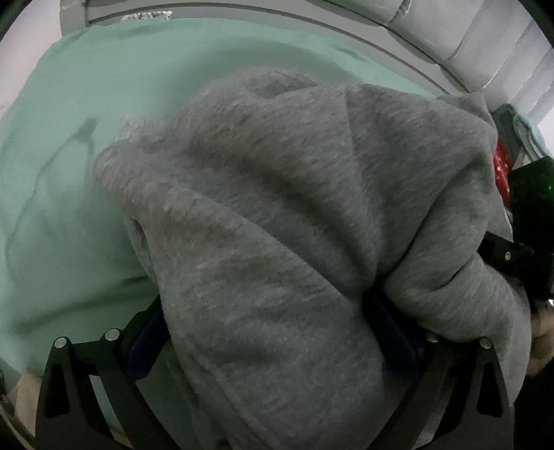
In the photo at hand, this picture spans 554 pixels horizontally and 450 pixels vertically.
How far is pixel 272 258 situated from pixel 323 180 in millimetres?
30

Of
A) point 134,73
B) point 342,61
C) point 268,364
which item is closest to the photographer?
point 268,364

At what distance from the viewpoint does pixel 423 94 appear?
346 millimetres

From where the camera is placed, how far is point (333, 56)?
0.858ft

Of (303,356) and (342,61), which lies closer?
(303,356)

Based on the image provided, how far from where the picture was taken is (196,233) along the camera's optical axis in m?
0.069

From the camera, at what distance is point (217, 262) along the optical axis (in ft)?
0.222

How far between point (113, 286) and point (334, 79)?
296mm

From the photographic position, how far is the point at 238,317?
2.54 inches

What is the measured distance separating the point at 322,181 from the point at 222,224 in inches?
1.37

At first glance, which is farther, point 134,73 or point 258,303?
point 134,73

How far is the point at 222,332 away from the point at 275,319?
0.059 ft

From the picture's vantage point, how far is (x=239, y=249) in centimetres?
6.8

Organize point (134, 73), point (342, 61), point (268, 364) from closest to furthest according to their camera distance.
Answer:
point (268, 364) → point (134, 73) → point (342, 61)

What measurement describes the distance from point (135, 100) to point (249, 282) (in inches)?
6.58

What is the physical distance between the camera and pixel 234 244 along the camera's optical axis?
6.8 cm

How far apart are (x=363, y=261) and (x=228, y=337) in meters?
0.056

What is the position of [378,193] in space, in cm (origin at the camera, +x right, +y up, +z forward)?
(3.9, 1.2, 7.7)

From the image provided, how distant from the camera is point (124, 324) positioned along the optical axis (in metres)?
0.082

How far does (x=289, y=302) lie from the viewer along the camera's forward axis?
0.227 ft

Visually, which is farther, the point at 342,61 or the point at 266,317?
the point at 342,61

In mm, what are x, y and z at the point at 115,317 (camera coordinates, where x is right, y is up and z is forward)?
(-80, -46, 81)

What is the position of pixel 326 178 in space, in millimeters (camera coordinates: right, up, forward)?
(16, 15, 71)
